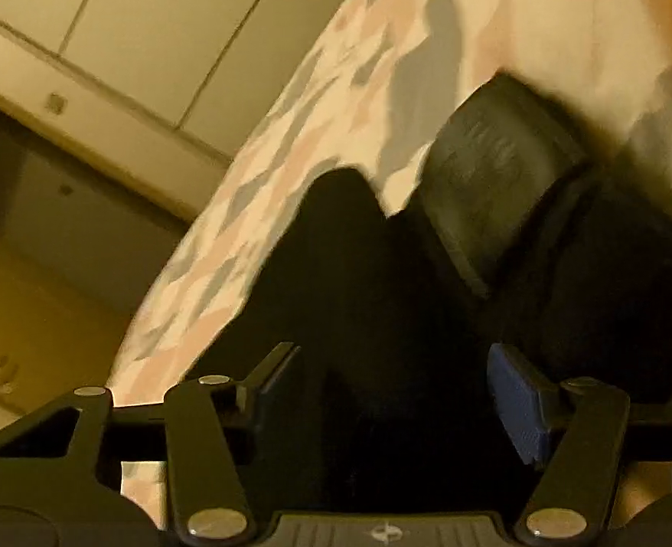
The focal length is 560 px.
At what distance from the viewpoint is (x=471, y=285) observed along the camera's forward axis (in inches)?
6.81

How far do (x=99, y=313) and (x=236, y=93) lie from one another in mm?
1386

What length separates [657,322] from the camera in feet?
0.40

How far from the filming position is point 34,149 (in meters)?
3.40

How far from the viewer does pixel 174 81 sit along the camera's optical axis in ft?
7.10

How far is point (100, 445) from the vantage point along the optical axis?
7.6 cm

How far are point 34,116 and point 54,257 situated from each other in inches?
71.41

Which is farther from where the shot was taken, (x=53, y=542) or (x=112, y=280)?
(x=112, y=280)

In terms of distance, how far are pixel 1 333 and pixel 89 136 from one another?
3.227ft

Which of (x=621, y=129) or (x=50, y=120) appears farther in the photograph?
(x=50, y=120)

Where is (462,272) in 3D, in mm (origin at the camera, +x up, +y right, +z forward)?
(0, 40, 179)

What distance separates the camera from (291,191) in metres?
0.69

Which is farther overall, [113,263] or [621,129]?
[113,263]

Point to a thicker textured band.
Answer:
(494, 183)

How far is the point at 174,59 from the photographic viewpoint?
2112 millimetres

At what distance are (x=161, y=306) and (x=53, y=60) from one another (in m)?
1.47

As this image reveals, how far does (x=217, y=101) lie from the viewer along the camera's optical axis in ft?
7.26

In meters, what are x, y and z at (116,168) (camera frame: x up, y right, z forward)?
(0.440, -0.968, 2.361)
